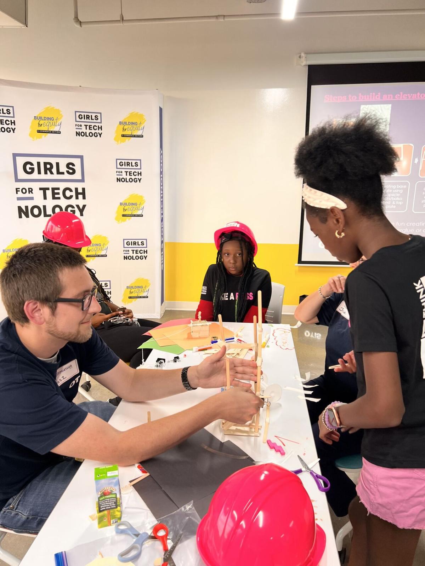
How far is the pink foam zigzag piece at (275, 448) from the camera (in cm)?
132.6
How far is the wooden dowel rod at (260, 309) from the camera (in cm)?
133.7
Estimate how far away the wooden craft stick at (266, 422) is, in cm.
138.7
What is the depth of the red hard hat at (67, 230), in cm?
292.2
